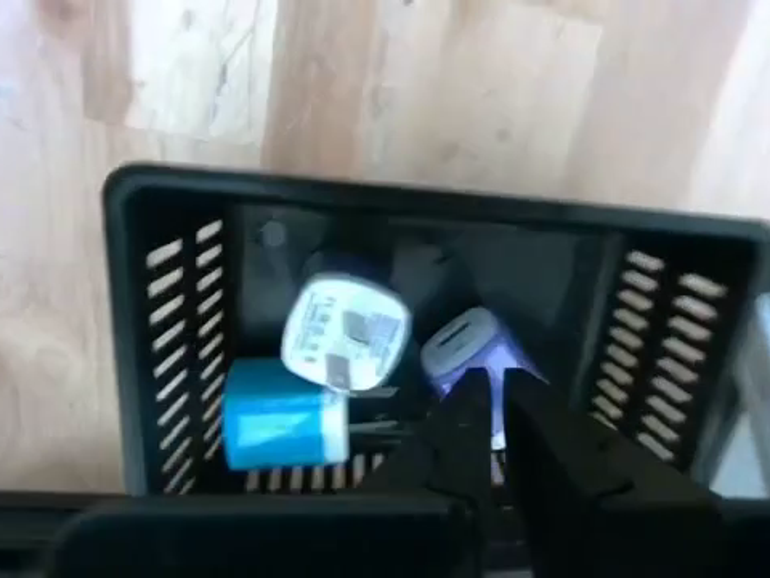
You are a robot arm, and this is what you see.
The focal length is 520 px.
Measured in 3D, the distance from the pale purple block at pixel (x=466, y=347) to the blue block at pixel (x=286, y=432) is 2.3 inches.
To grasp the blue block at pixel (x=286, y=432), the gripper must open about 1.3 inches.
